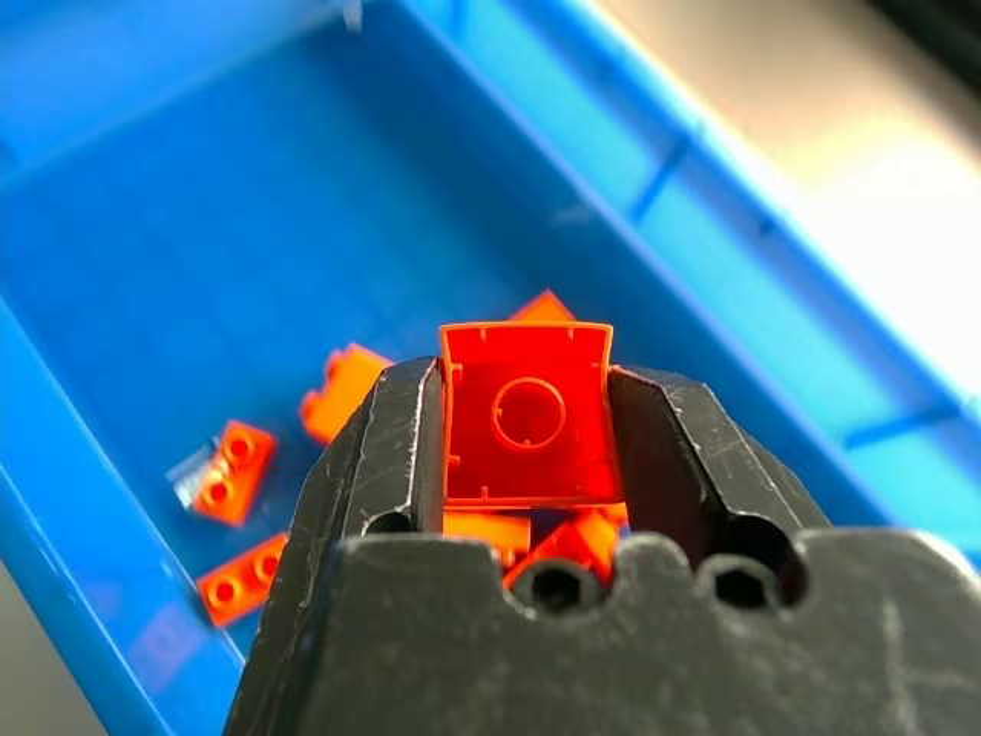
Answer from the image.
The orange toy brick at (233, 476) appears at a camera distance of 0.193 metres.
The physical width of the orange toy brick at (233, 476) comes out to 0.017 metres.
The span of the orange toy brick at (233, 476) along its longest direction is 0.030 metres.
